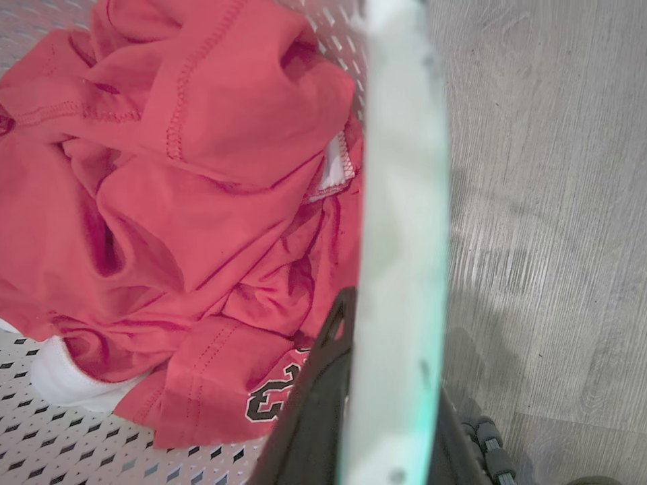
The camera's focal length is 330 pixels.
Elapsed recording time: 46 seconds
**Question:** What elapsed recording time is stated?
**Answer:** The stated elapsed recording time is 46 seconds.

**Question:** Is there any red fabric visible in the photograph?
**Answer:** Yes, red fabric is visible in the photograph.

**Question:** Depth reading at the spot at x=9, y=436? I need it in centimeters.
**Answer:** The depth of the spot at x=9, y=436 is 16.7 centimeters.

**Question:** Say which is nearer to the lens: the spot at x=163, y=374 or the point at x=157, y=188.
**Answer:** Between the point at x=157, y=188 and the spot at x=163, y=374, the nearer to the camera turns out to be the point at x=157, y=188.

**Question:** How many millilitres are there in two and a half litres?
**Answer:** There are 2,500 millilitres in two and a half litres.

**Question:** The spot at x=582, y=357: less than 70 centimeters from camera? Answer yes or no.
**Answer:** Yes.

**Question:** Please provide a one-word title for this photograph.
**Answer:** Laundry

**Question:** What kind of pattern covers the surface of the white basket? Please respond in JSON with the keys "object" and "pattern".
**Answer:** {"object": "basket", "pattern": "perforated with small holes"}

